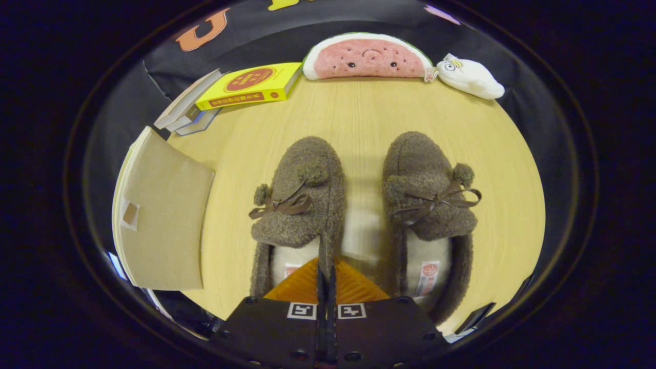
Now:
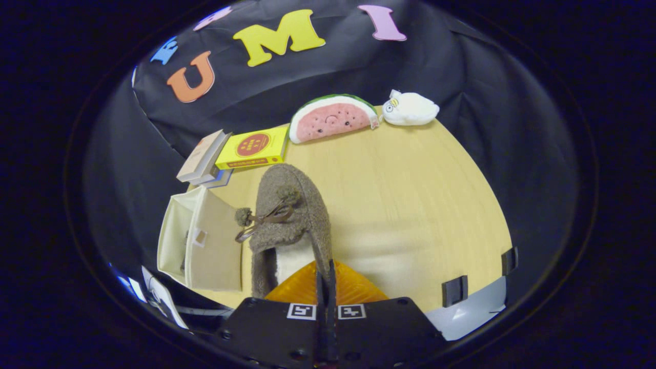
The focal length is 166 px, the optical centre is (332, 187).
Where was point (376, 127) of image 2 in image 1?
[429, 83]
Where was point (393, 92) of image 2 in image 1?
[450, 56]
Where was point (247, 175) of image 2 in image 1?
[233, 117]
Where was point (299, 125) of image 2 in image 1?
[321, 54]
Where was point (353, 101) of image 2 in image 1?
[404, 44]
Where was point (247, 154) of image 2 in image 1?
[237, 88]
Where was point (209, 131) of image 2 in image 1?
[205, 73]
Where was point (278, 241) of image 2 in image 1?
moved
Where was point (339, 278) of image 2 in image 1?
on the gripper
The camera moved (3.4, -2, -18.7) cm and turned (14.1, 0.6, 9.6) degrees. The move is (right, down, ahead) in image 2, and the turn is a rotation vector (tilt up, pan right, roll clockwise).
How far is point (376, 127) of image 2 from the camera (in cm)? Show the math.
In image 1: (429, 83)
Lens distortion: too large to triangulate
Depth ~ 55.1 cm
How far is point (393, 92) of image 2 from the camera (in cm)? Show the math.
In image 1: (450, 56)
Lens distortion: too large to triangulate
Depth ~ 51.5 cm
